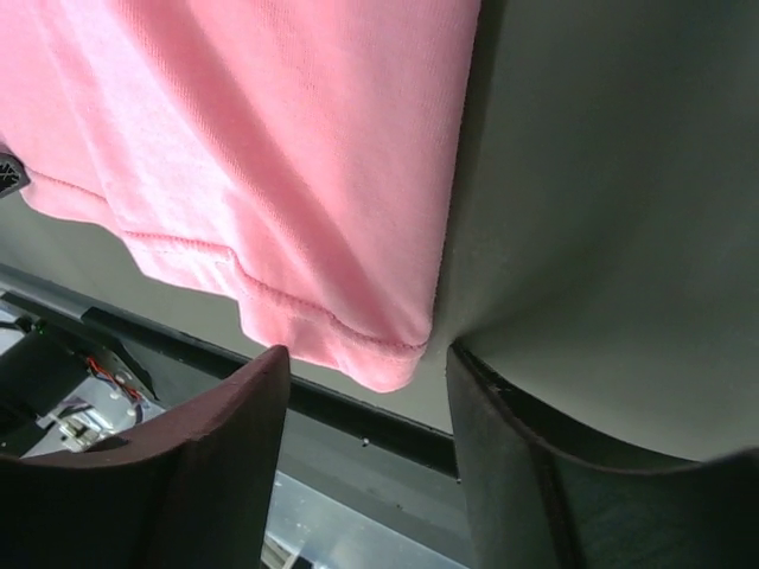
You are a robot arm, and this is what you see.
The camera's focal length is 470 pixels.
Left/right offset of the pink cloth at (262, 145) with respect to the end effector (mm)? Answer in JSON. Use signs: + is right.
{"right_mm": -26}
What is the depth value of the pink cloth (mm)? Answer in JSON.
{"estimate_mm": 117}
